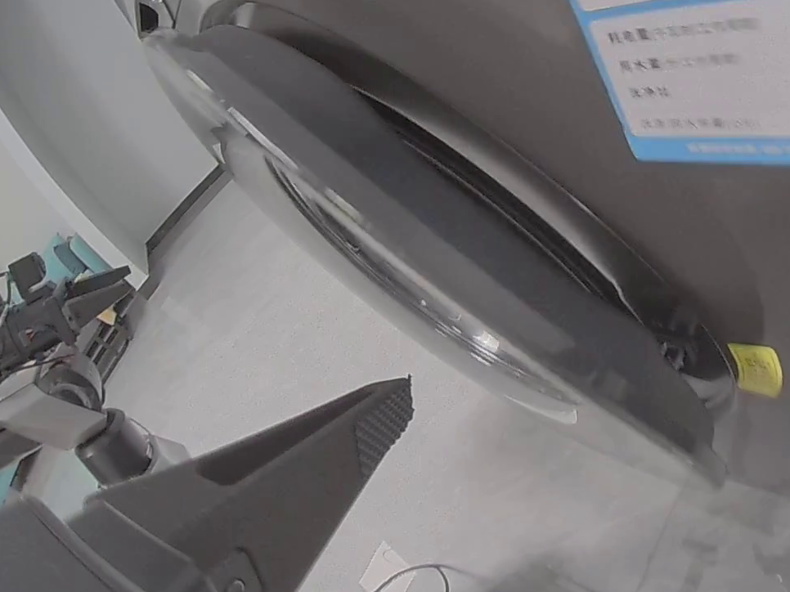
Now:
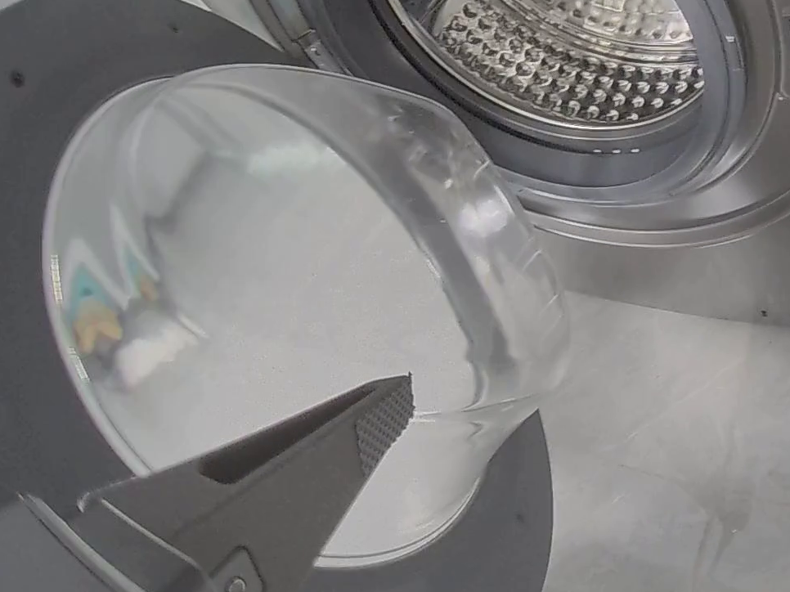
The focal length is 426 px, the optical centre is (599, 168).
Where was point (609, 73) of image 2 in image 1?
hidden
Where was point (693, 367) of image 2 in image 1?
[625, 494]
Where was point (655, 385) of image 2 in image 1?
[588, 503]
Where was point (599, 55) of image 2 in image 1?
hidden
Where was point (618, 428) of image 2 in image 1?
[548, 534]
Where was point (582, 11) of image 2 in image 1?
hidden
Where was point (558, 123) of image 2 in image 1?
hidden
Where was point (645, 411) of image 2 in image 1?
[574, 525]
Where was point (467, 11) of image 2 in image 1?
hidden
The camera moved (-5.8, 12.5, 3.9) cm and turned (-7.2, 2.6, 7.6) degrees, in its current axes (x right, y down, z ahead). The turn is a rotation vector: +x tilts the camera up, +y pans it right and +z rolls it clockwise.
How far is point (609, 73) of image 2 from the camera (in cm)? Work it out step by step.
In image 1: hidden, so can't triangulate
Depth ≈ 51.5 cm
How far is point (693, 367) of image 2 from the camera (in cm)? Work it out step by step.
In image 1: (625, 494)
Lens distortion: too large to triangulate
Depth ≈ 53.7 cm
